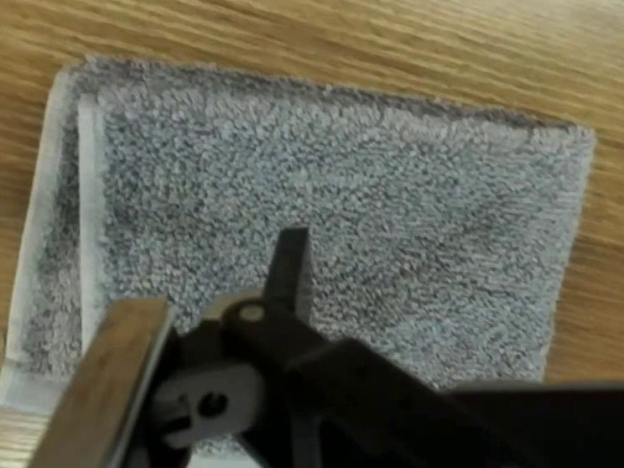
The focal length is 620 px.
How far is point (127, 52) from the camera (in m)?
0.20
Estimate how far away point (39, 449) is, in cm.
8.2
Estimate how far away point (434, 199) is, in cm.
19.3
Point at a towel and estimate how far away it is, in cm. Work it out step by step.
Pixel: (202, 155)
Opposite edges: (26, 224), (554, 304)
Size in pixels = sqrt((554 - 26)**2 + (304 - 224)**2) = 534 px
Physical size ~ 17.3 cm
Distance from the camera = focal length * physical size / size in pixels = 620 * 17.3 / 534 = 20.1 cm
